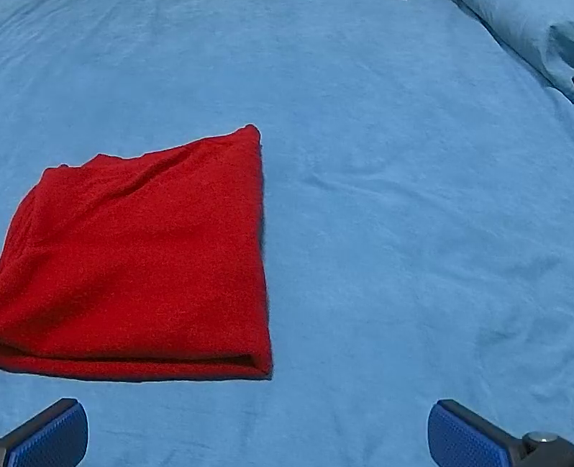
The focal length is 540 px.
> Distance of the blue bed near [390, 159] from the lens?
Roughly 609 millimeters from the viewpoint.
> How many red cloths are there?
There is one red cloth.
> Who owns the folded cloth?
The photo can't show who owns the folded cloth.
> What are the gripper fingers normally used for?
They are normally used for grasping and holding objects.
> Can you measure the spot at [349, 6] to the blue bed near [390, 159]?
That's roughly 609 millimeters.
